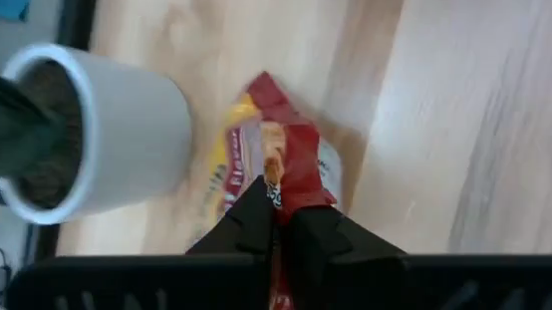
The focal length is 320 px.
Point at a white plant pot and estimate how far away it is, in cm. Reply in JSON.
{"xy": [136, 117], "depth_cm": 17.4}
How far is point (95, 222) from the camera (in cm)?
27.5
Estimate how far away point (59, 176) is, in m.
0.163
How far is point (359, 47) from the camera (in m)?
0.174
